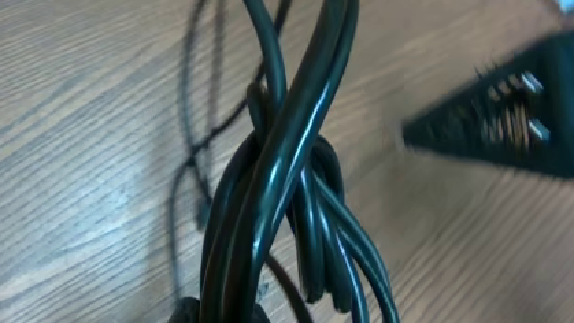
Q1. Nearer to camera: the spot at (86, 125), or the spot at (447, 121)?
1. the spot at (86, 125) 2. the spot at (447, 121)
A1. 2. the spot at (447, 121)

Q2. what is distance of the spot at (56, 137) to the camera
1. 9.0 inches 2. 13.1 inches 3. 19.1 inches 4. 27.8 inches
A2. 2. 13.1 inches

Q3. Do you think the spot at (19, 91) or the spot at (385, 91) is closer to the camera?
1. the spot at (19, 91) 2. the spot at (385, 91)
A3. 1. the spot at (19, 91)

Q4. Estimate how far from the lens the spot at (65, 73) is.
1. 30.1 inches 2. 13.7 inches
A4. 2. 13.7 inches

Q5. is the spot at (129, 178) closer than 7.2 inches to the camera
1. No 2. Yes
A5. 1. No

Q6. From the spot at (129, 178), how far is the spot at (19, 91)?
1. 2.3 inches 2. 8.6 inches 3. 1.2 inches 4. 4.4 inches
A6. 4. 4.4 inches

